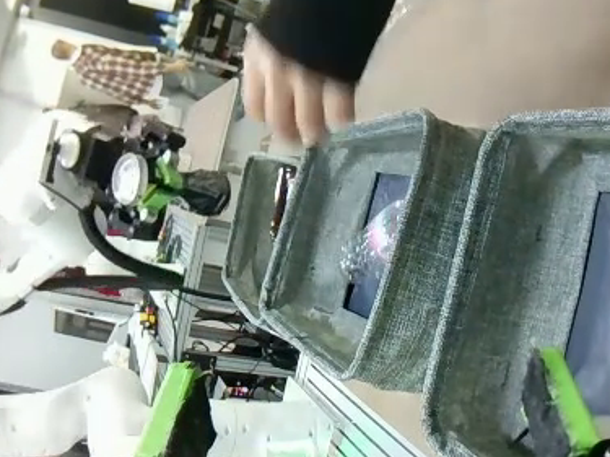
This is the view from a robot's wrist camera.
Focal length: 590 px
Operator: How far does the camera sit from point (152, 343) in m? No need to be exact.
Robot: Approximately 2.5 m
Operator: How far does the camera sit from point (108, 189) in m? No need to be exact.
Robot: Approximately 0.7 m
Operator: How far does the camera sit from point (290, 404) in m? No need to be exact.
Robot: Approximately 1.0 m
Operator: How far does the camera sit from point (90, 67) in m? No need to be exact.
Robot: Approximately 4.4 m
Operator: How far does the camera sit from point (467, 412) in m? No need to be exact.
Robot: Approximately 0.4 m
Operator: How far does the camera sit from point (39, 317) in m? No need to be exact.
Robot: Approximately 4.9 m
